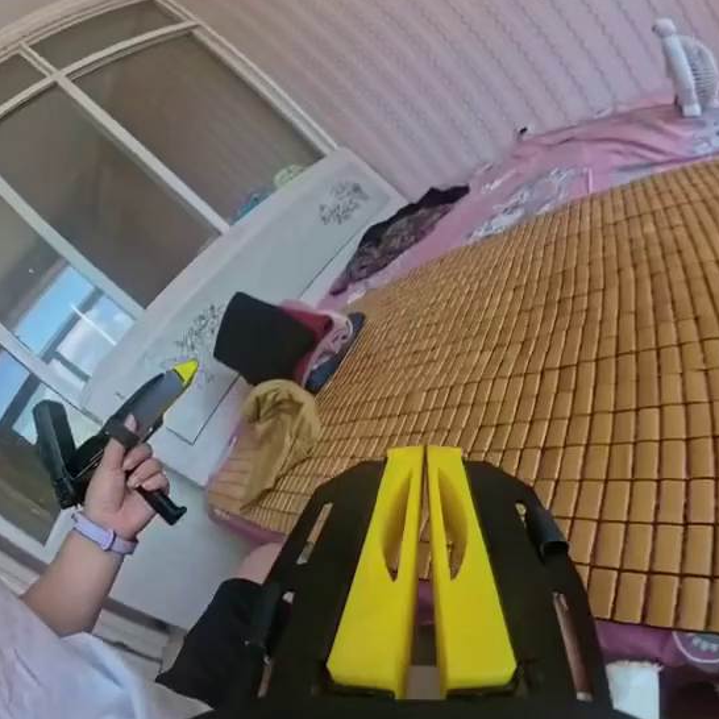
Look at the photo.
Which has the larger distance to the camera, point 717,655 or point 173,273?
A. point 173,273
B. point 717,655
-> A
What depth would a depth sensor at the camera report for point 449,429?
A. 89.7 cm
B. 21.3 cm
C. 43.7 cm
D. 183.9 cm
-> C
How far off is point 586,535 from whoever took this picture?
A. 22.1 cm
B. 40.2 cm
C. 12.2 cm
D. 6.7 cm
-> A
